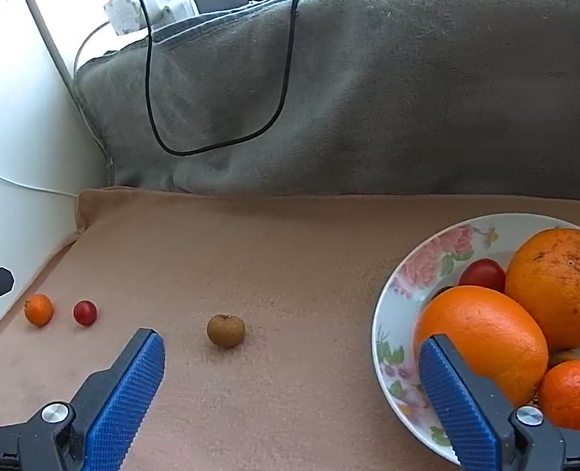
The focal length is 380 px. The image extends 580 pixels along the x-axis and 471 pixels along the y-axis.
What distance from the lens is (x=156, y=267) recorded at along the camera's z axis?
0.37 meters

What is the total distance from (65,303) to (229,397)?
0.26 metres

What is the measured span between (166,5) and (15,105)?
0.24 meters

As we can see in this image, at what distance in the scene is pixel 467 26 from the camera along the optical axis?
7.69 inches

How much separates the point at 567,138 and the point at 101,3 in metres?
0.60

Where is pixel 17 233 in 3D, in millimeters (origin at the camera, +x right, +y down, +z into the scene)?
(-353, -2, 403)

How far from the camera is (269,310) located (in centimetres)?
28.6

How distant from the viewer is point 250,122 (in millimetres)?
331

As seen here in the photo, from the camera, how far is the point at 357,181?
31.7 centimetres

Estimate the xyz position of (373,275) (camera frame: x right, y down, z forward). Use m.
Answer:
(0.062, 0.030, 0.278)

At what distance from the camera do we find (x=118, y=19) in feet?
1.19

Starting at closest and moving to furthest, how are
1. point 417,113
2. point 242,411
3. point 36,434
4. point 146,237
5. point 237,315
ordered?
point 36,434 < point 242,411 < point 417,113 < point 237,315 < point 146,237

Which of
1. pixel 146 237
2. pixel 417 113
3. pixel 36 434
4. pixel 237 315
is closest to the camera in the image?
pixel 36 434

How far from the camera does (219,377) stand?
0.25 m

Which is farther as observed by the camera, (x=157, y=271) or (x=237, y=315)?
(x=157, y=271)

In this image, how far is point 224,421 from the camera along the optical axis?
0.736 feet

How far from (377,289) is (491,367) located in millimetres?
130

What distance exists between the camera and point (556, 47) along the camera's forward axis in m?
0.17

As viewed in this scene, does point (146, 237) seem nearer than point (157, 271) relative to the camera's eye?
No

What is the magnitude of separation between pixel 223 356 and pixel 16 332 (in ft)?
0.97

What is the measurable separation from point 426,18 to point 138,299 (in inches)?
13.26

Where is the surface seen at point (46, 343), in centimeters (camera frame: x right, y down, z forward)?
(-25.8, 11.5, 33.3)

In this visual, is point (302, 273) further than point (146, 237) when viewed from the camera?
No
